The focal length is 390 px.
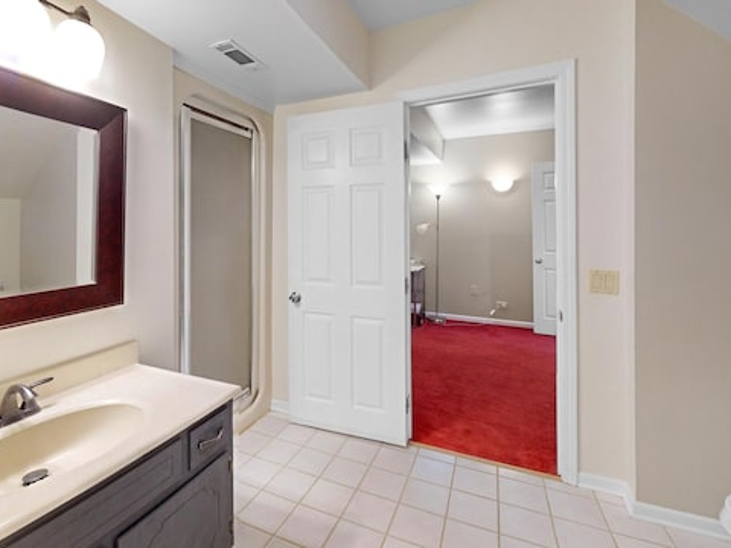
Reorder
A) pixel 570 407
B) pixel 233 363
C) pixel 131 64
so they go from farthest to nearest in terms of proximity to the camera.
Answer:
pixel 233 363 > pixel 570 407 > pixel 131 64

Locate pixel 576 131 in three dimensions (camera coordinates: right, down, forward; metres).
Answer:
(1.03, -0.71, 2.05)

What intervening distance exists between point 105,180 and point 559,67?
86.2 inches

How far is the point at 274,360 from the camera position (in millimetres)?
2724

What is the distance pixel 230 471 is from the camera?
1.28 meters

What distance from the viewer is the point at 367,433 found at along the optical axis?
244cm

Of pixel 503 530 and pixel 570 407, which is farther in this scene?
pixel 570 407

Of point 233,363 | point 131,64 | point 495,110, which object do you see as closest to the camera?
point 131,64

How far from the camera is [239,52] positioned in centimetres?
185

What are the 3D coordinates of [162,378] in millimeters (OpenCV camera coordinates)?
(-764, 390, 1373)

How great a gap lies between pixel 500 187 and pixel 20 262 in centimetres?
542

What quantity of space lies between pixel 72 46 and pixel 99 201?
0.51 m

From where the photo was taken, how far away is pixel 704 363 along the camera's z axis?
5.82 ft

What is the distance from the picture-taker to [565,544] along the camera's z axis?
5.55 feet

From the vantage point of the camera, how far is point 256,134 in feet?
8.45

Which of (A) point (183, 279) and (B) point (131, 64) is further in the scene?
(A) point (183, 279)

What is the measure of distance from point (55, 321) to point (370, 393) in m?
1.72

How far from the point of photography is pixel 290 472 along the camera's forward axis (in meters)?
2.06

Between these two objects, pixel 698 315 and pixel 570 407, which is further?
pixel 570 407

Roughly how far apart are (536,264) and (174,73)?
185 inches

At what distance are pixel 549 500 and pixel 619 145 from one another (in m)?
1.73

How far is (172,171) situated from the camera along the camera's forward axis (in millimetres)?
1758

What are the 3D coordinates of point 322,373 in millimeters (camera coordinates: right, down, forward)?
(-299, 656, 2533)
